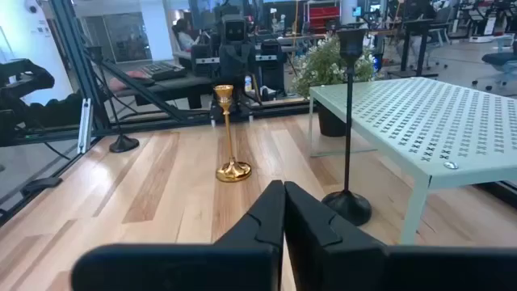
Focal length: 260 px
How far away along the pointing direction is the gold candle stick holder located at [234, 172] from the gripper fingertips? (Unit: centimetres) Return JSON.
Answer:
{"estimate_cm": 32.8}
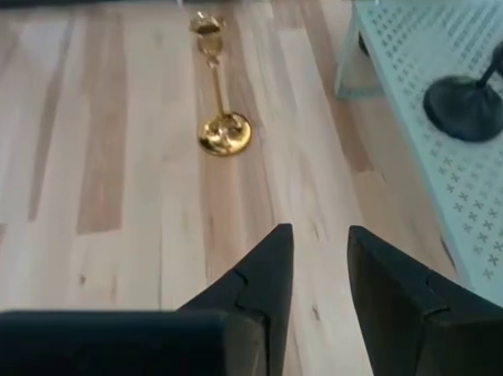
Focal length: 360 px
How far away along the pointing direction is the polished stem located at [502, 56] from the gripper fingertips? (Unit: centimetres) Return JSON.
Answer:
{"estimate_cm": 17.5}
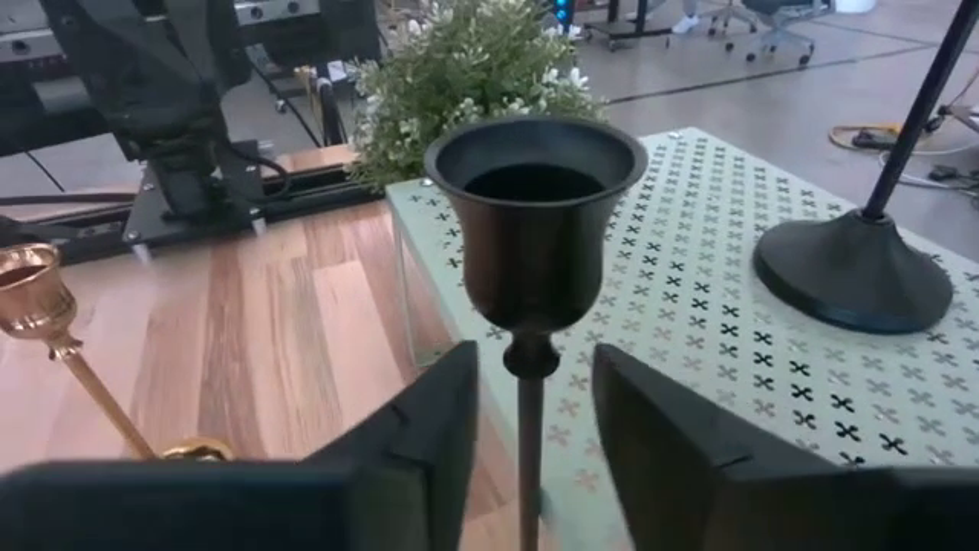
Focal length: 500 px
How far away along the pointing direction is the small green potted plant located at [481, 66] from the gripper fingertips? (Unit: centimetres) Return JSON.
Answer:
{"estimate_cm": 22.9}
